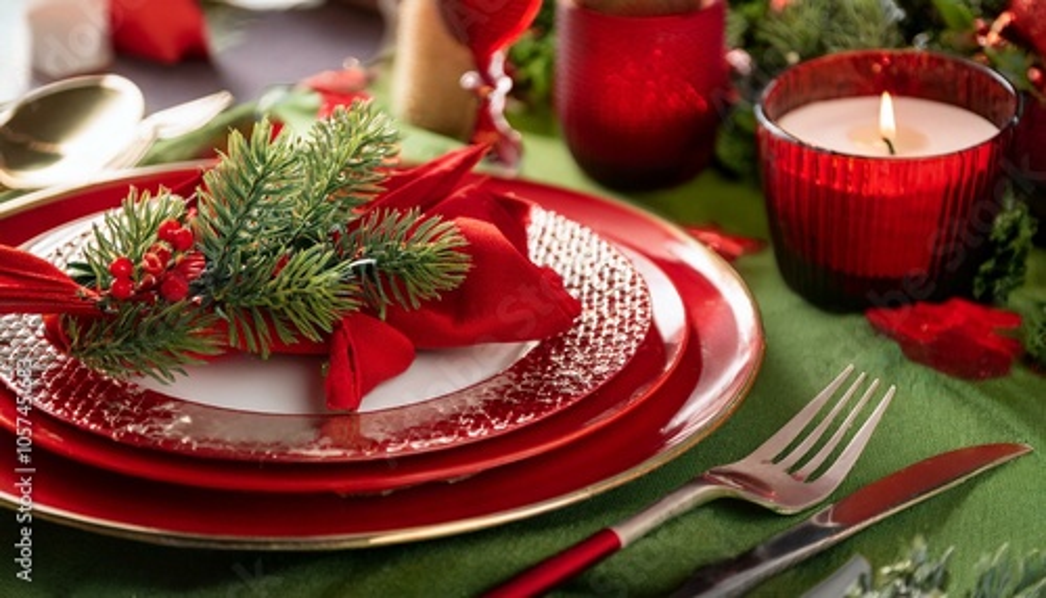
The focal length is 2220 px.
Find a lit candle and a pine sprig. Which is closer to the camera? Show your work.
Lit candle: pixel (890, 126), depth: about 81.8 cm
Pine sprig: pixel (260, 254), depth: about 71.0 cm
Compare the depths: 71.0 < 81.8
Answer: pine sprig
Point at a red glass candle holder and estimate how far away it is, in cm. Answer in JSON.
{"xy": [883, 195], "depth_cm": 80.5}
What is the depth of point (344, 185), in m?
0.725
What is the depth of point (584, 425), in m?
0.702
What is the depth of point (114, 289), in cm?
69.3
